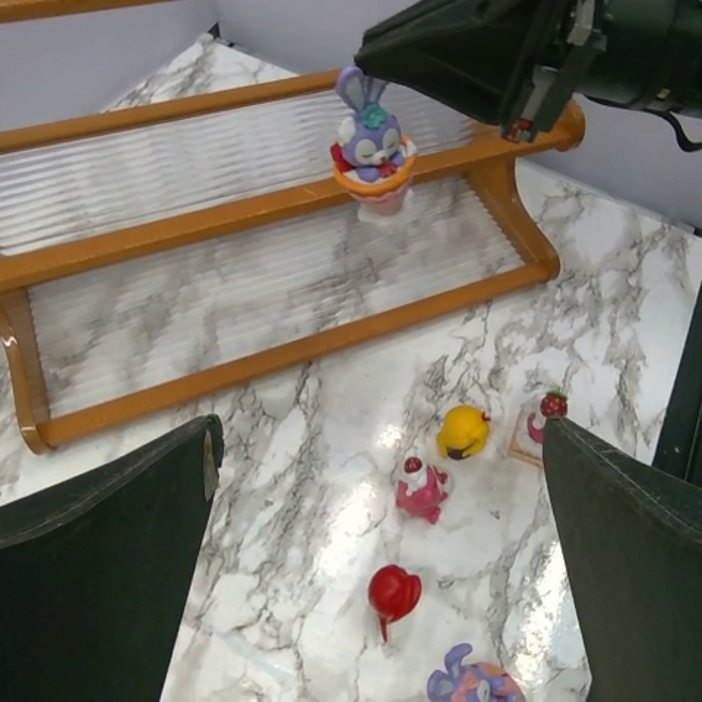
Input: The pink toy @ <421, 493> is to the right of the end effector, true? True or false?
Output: true
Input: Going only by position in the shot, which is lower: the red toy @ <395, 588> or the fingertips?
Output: the red toy @ <395, 588>
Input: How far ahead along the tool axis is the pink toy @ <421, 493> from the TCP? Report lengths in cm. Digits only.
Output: 11.1
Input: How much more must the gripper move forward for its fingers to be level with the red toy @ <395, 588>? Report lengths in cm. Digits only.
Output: 4.7
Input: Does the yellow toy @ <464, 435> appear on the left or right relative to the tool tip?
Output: right
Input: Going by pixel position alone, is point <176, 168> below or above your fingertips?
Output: above
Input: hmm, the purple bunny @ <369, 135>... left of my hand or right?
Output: left
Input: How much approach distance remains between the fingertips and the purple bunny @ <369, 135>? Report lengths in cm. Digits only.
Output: 22.4
